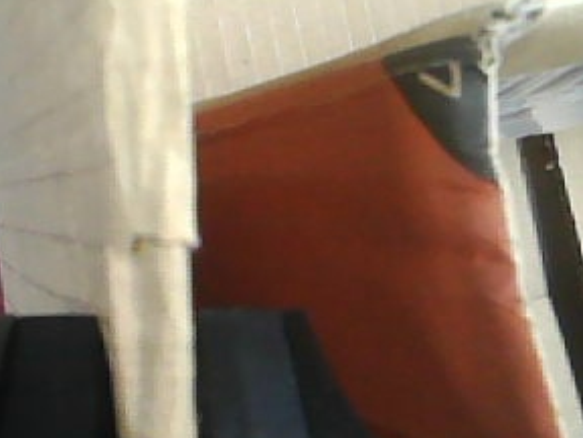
**the depth at the orange-red box at (337, 258), in centimeters?**
15.5 cm.

**Which is nearer to us in this shot, the point at (537, 96) or the point at (468, 412)?**
The point at (468, 412).

**I'd like to know the distance between the orange-red box at (337, 258) and the point at (468, 412). Use centimeters.**
2.8 cm.

**please estimate depth for the point at (108, 118)
Use centimeters.**
8.2 cm.

